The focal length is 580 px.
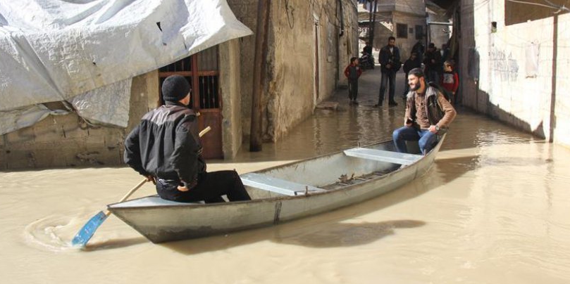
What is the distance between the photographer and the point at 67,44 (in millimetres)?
7708

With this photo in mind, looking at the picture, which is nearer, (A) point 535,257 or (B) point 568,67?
(A) point 535,257

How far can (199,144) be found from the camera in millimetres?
4562

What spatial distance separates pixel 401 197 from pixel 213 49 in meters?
3.63

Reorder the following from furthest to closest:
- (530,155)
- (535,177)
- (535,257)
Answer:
(530,155) → (535,177) → (535,257)

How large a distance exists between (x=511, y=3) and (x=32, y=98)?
967cm

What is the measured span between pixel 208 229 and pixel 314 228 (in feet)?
3.43

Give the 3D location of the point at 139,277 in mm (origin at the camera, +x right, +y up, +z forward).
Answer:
(-1102, -1025, 4384)

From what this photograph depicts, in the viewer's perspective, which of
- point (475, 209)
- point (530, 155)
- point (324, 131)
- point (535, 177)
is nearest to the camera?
point (475, 209)

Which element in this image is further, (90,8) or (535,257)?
(90,8)

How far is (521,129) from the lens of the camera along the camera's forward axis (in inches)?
428

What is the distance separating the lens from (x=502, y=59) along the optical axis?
1197 cm

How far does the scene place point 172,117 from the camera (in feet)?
14.6

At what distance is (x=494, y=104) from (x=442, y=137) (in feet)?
17.8

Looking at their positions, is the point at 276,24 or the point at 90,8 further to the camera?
the point at 276,24

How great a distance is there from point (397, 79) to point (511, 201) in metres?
15.7

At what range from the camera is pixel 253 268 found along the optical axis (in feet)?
14.9

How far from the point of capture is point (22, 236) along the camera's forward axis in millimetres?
5343

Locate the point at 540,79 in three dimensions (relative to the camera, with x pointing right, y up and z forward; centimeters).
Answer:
(430, 105, 985)

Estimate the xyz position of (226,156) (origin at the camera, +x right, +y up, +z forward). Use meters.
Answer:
(-0.87, -0.22, 8.69)

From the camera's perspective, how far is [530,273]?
4.34 metres

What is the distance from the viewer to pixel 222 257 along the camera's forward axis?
4.75m

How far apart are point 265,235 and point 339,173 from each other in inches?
88.5
